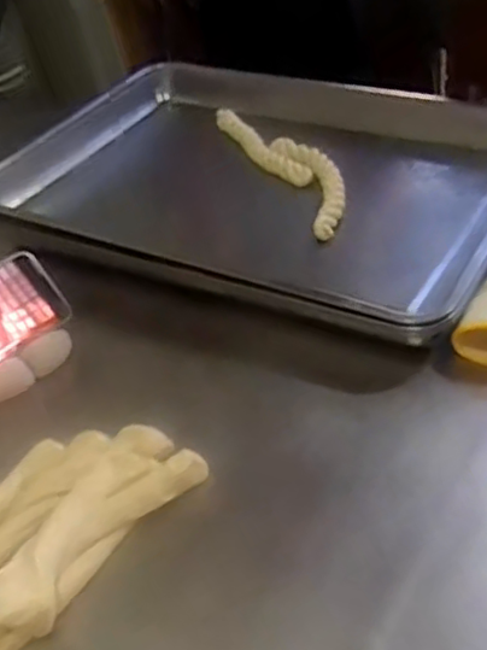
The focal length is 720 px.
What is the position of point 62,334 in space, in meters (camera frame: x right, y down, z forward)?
(-0.177, 0.014, 0.758)

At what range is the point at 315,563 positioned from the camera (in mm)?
502

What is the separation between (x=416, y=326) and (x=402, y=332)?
0.046 feet

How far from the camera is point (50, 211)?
927mm

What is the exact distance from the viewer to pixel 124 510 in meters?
0.548

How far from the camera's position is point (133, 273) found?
0.837 m

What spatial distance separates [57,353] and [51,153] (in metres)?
0.348

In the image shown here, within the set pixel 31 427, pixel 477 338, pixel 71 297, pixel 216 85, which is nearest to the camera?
pixel 477 338

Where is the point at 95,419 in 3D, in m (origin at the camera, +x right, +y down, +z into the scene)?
(-0.137, 0.091, 0.699)

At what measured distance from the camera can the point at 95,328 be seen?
0.783 metres

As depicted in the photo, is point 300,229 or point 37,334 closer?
point 37,334

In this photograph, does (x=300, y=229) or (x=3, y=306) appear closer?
(x=3, y=306)

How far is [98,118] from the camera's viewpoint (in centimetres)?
107.1

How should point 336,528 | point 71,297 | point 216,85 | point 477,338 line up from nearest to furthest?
point 336,528, point 477,338, point 71,297, point 216,85

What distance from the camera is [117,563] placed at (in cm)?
53.6

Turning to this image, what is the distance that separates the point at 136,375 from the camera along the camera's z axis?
738 millimetres

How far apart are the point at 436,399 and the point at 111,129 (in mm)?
656

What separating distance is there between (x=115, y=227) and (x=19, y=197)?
117 mm

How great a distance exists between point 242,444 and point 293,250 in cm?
28.6

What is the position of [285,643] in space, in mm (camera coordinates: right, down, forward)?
(27, 219, 472)

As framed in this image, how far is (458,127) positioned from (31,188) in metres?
0.522

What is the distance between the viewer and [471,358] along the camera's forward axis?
633 millimetres
